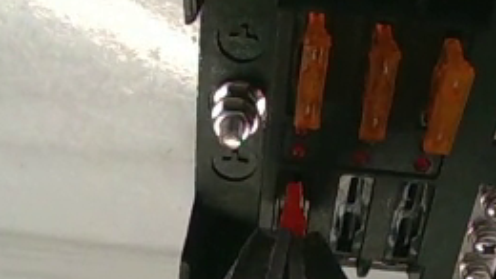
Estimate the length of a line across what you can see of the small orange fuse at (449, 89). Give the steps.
Real size ≈ 2.2 cm
Edge pixels: (434, 153), (461, 44)
Size in pixels = √((461 - 434)² + (153 - 44)²) = 112 px
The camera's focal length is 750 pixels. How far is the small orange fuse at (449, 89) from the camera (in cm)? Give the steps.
Depth = focal length × real size / size in pixels = 750 × 2.2 / 112 = 14.7 cm
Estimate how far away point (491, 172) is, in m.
0.157
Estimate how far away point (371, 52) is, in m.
0.139
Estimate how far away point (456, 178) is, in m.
0.159
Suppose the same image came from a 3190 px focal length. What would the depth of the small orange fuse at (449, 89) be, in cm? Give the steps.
Depth = focal length × real size / size in pixels = 3190 × 2.2 / 112 = 62.7 cm
